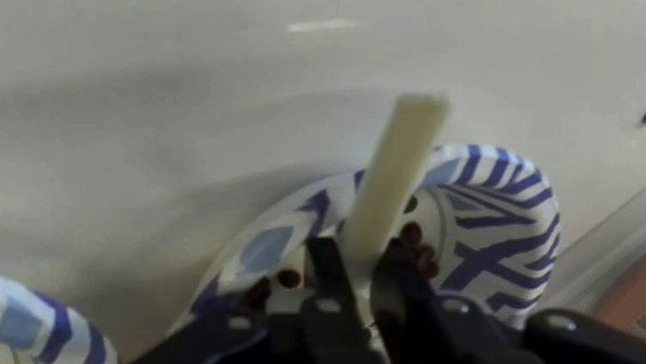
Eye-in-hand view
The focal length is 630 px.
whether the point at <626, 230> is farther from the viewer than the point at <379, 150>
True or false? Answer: true
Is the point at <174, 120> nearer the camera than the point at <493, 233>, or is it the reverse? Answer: the point at <174, 120>
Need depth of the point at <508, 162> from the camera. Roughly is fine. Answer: approx. 7 in
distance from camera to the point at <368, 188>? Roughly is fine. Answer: approx. 6 in
